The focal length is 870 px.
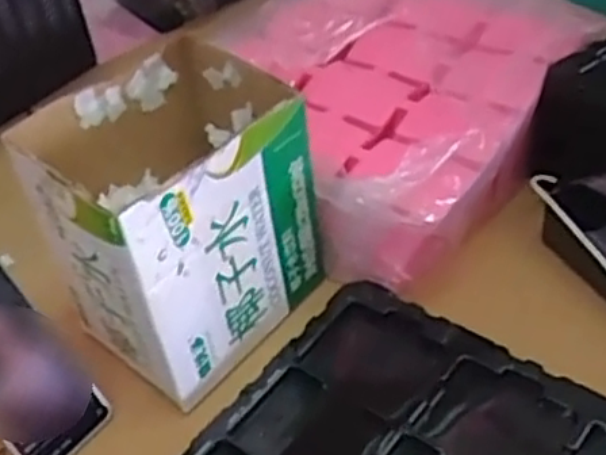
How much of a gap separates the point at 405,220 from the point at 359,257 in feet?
0.249

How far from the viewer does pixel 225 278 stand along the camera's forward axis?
670 millimetres

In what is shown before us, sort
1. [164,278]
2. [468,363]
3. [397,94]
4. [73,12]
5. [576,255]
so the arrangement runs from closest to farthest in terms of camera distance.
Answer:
1. [164,278]
2. [468,363]
3. [576,255]
4. [397,94]
5. [73,12]

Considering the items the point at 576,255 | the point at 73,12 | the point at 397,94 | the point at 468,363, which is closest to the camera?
the point at 468,363

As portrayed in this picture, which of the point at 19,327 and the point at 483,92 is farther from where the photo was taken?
the point at 483,92

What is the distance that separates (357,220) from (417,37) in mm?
297

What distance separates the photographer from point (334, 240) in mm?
741

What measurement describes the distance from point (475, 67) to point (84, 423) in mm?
490

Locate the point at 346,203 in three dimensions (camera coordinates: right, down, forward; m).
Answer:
(0.035, -0.019, 0.687)

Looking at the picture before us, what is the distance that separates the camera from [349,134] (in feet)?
2.594

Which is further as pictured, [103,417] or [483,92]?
[483,92]

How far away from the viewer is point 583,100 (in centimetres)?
75.0

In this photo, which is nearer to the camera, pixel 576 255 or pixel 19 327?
pixel 19 327

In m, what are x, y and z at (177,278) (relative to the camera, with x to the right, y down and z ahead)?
(-0.090, 0.036, 0.621)

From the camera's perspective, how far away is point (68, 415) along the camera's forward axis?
2.188 feet

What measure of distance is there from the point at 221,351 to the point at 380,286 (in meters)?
0.151

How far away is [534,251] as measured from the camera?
0.796m

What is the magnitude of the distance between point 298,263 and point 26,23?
49.5 centimetres

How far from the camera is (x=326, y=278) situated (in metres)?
0.792

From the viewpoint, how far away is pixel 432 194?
67.9 centimetres

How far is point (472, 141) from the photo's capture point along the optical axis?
2.356 feet

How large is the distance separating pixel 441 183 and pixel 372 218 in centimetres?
6.1

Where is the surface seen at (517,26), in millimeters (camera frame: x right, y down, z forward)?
(216, -202, 876)
